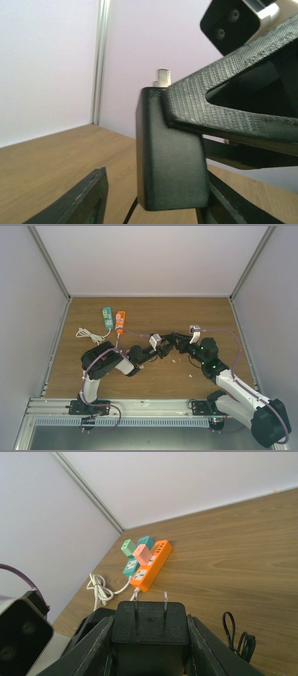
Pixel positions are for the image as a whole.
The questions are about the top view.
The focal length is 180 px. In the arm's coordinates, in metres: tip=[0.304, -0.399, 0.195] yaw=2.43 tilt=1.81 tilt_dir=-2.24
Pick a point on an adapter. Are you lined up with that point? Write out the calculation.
Adapter: pixel (170, 154)
Going straight down, the gripper lands at: (149, 179)
Error right in the picture ~ 0.004 m
Error up in the picture ~ -0.022 m, ignoring height (the point only appears above the landing spot because of the viewpoint)
Picture right, in the arm's axes = (cos(yaw), sin(yaw)) = (cos(2.43), sin(2.43)) = (-0.757, 0.653)
Picture up, in the arm's axes = (-sin(yaw), cos(yaw)) = (-0.653, -0.757)
Move = error right * picture right + error up * picture up = 0.004 * (-0.757, 0.653) + (-0.022) * (-0.653, -0.757) = (0.011, 0.019) m
Target = tip + move = (0.304, -0.399) + (0.011, 0.019) = (0.315, -0.380) m
Length of the move = sqrt(0.011**2 + 0.019**2) = 0.022 m
Lined up (within 0.02 m)? 0.022 >= 0.02, so no
